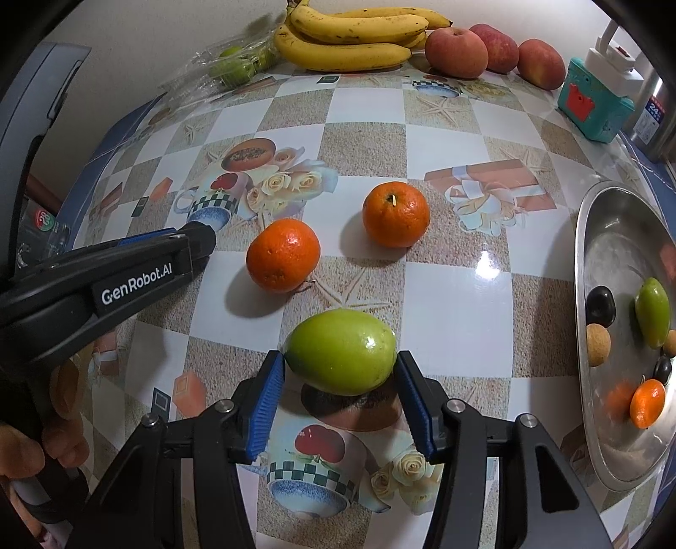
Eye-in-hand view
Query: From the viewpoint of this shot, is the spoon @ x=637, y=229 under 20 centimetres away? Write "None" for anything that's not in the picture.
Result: None
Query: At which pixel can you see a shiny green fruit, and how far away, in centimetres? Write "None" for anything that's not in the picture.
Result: x=340, y=350, 9.9 centimetres
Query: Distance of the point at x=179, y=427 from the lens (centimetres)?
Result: The depth is 6.4 centimetres.
